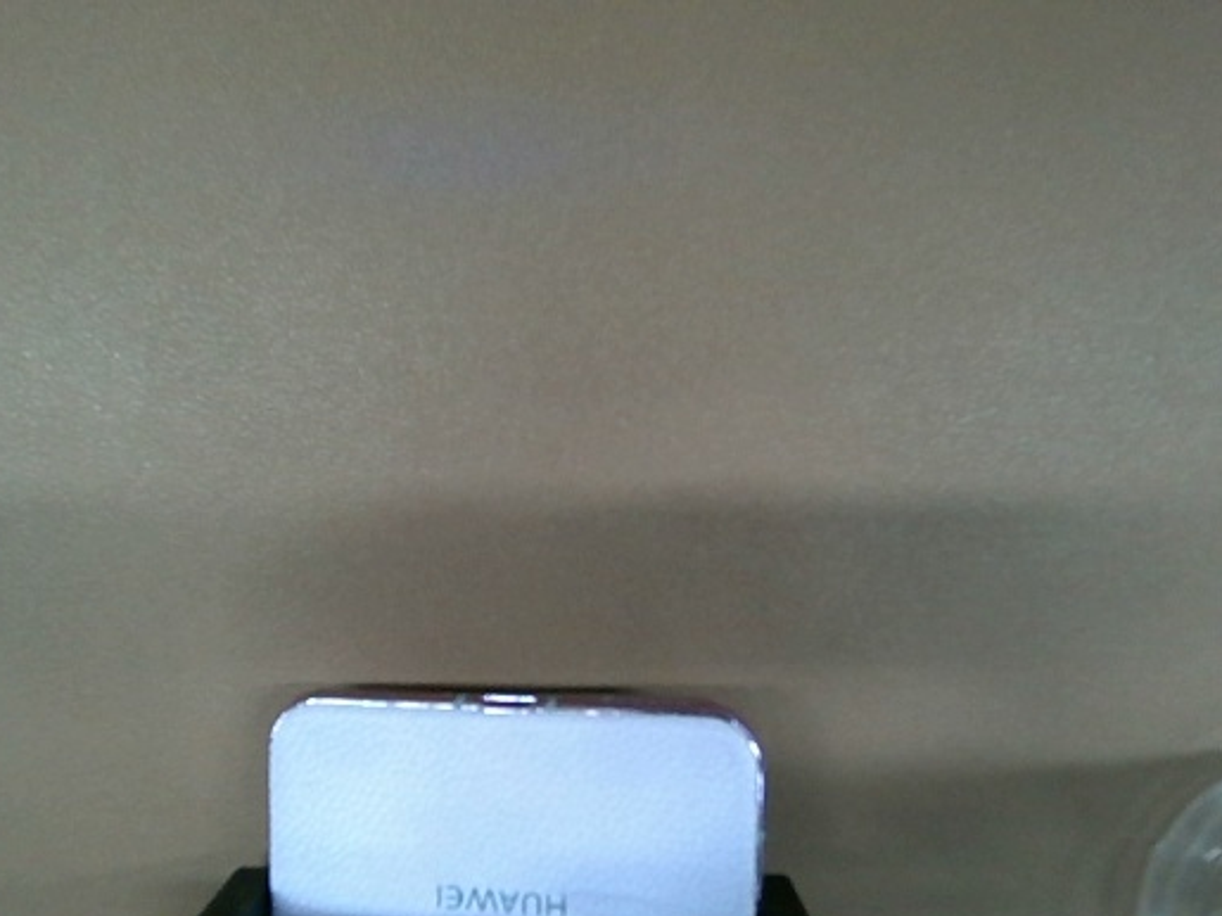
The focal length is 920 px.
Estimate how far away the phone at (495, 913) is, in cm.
13.4
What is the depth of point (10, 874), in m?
0.15
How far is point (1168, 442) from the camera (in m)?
0.16
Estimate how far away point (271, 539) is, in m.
0.15
